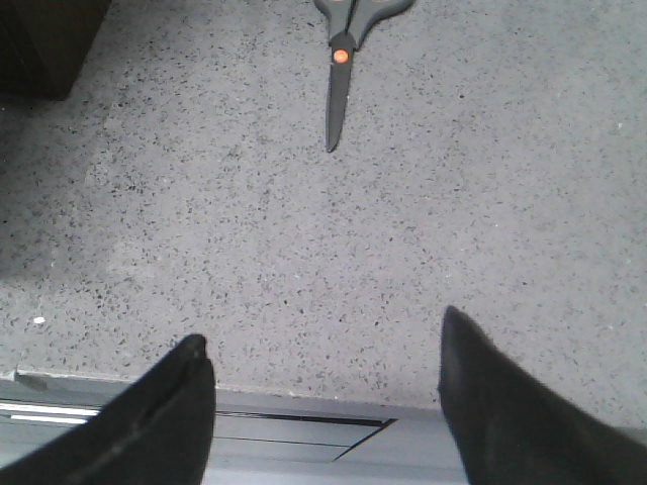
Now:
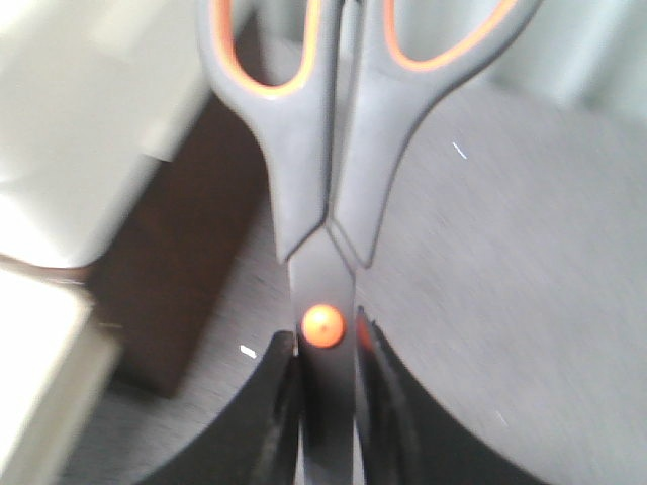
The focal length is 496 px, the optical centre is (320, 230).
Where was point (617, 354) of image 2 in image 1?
[567, 17]
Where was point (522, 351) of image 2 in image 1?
[471, 23]
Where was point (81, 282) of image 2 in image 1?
out of view
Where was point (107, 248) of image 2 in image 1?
out of view
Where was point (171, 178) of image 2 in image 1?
out of view
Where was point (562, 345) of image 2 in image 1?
[511, 14]
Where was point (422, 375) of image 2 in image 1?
[368, 54]
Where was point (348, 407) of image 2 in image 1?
moved
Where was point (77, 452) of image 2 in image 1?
out of view
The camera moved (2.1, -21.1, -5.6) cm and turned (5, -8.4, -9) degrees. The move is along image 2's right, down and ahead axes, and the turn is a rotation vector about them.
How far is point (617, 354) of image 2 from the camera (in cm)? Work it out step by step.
Same point in image 1: (567, 17)
Lens distortion: small
Corrected for the turn = (567, 17) rotated by (-5, 8.4, 9) degrees = (686, 98)
Shift in y = 98 - 354 = -256 px
Pixels from centre = 98 - 230 = -132 px
Depth = (focal length × move down - pixels from centre × move ahead) / shift = (496 × (-21.1) - (-132) × (-5.6)) / (-256) = (-10465.6 - 739.2) / (-256) = -11204.8 / (-256) = 43.8 cm
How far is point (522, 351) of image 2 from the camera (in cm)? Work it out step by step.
Same point in image 1: (471, 23)
Lens distortion: small
Corrected for the turn = (471, 23) rotated by (-5, 8.4, 9) degrees = (577, 93)
Shift in y = 93 - 351 = -258 px
Pixels from centre = 93 - 230 = -137 px
Depth = (focal length × move down - pixels from centre × move ahead) / shift = (496 × (-21.1) - (-137) × (-5.6)) / (-258) = (-10465.6 - 767.2) / (-258) = -11232.8 / (-258) = 43.5 cm
